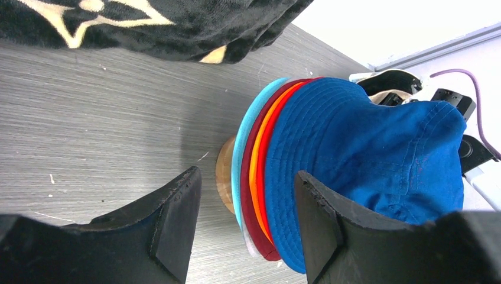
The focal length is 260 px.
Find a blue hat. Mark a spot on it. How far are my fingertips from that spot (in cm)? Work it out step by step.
Where the fingertips would meet: pixel (246, 174), depth ≈ 14.9 cm
Blue hat: pixel (378, 150), depth ≈ 21.8 cm
Ahead = object depth − fingertip depth = 21.8 − 14.9 = 6.9 cm
Right of the fingertips ≈ 11.2 cm
Down from the fingertips ≈ -1.2 cm
Total distance = √(ahead² + right² + down²) = √(6.9² + 11.2² + (-1.2)²) = 13.2 cm
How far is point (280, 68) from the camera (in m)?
0.537
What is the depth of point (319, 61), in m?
0.637
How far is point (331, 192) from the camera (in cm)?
10.3
